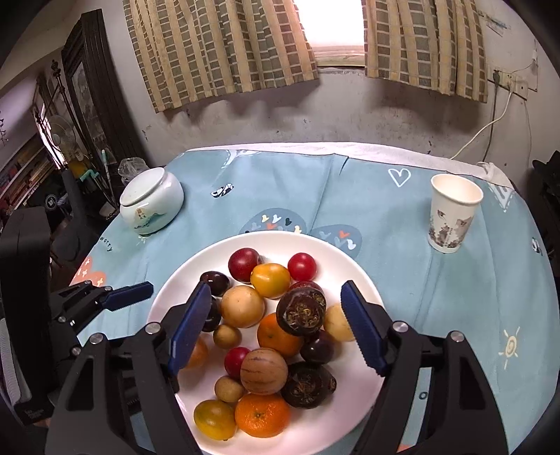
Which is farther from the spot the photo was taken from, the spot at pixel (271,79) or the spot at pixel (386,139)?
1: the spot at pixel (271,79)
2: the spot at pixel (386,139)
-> 2
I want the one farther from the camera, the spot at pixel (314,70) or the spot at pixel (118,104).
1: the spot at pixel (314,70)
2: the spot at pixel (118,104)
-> 2
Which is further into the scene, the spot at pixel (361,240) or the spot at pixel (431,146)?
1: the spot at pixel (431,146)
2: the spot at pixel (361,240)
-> 1
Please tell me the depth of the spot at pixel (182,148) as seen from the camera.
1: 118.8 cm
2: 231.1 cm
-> 1
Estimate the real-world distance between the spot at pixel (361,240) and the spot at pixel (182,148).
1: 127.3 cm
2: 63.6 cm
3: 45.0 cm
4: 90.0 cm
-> 1
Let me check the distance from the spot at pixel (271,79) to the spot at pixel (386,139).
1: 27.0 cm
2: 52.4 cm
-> 2
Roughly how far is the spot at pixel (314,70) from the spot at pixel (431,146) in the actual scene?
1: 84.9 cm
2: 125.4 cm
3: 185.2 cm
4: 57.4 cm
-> 4
